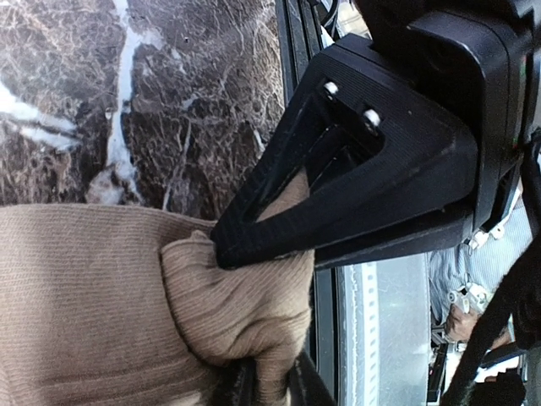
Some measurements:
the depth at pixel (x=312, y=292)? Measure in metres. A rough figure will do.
0.15 metres
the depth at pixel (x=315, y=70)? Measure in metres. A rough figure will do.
0.09 metres
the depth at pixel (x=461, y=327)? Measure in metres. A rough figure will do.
0.66 metres
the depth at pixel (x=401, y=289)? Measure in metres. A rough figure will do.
0.31 metres
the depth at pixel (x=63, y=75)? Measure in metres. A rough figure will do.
0.07 metres
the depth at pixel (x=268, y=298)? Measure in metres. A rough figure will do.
0.08 metres
